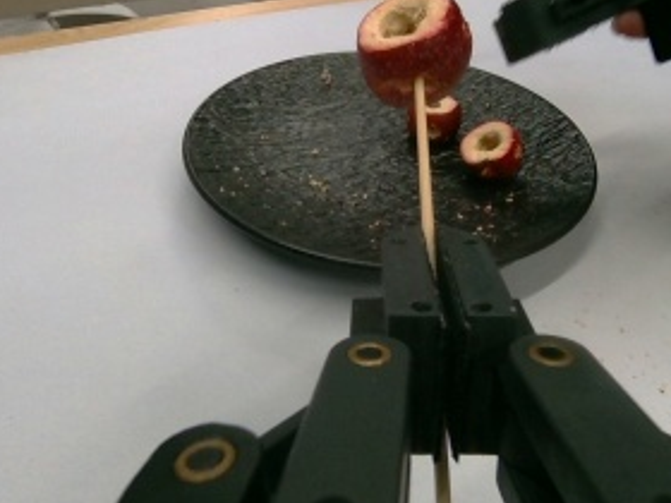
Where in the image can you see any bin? I can't spot any bin.
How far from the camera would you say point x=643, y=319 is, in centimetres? approximately 20.6 centimetres
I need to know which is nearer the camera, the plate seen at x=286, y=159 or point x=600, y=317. point x=600, y=317
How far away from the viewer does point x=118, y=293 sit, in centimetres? approximately 21.4 centimetres
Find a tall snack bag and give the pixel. This photo doesn't show any tall snack bag.
